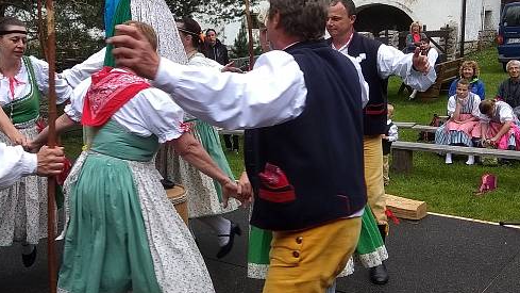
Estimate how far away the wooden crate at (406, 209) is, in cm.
552.0
